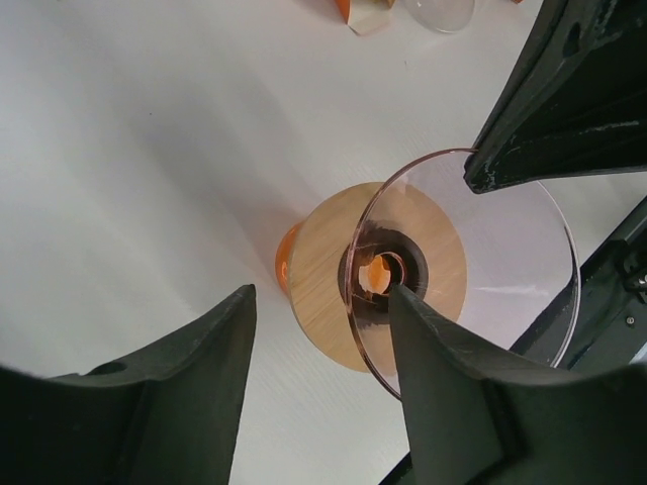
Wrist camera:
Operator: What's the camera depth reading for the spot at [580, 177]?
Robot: 0.478 m
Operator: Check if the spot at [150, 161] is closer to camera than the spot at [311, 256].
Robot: no
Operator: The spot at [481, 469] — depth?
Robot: 0.067 m
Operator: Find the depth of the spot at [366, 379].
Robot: 0.390 m
